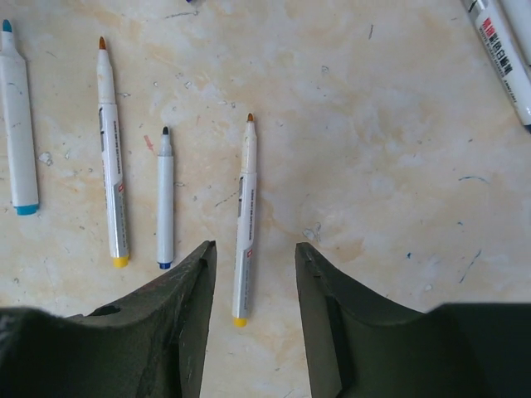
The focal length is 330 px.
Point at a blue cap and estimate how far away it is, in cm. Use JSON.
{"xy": [22, 211], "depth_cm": 19.9}
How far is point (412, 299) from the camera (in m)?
0.21
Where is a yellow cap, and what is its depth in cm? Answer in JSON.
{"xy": [120, 261], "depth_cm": 20.4}
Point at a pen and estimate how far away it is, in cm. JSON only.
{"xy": [109, 132], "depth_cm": 18.6}
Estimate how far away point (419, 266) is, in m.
0.20
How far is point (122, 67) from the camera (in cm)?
18.6
